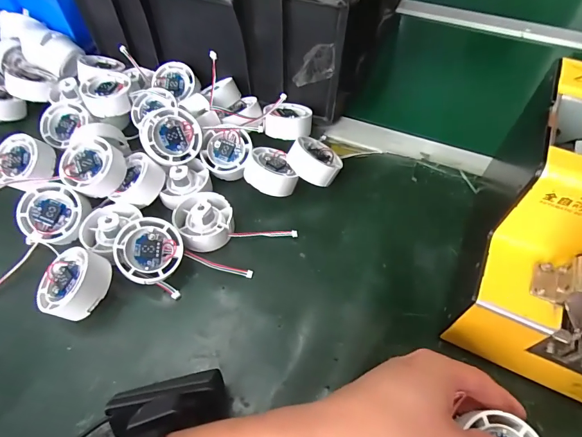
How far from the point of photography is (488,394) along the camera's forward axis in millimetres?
231

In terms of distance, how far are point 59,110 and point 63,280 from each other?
0.678 feet

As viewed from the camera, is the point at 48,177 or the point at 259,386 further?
the point at 48,177

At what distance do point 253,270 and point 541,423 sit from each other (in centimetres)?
24.5

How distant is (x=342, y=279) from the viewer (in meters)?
0.323

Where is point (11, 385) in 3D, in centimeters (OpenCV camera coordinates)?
(-22.1, 13.2, 29.1)

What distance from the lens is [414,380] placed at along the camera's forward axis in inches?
7.98

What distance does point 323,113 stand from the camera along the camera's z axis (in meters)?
0.435

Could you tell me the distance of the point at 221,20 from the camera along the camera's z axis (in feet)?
1.230

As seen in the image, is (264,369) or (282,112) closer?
(264,369)

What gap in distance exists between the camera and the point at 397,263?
32.9 centimetres

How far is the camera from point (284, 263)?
1.109 ft

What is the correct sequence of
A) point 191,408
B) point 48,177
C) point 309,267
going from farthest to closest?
point 48,177 → point 309,267 → point 191,408

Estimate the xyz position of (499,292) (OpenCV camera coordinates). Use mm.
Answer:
(133, 47, 234)

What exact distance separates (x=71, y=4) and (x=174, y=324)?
40.4 centimetres

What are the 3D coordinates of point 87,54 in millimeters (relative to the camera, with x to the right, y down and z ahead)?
(-263, -211, 476)

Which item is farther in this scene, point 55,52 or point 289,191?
point 55,52

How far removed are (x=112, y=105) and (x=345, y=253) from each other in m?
0.298

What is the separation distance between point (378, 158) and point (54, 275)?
329 mm

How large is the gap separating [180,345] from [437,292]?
0.722 ft

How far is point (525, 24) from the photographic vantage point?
571 mm

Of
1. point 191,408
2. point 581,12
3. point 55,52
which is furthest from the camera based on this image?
point 581,12

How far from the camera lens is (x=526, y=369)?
26.6 centimetres
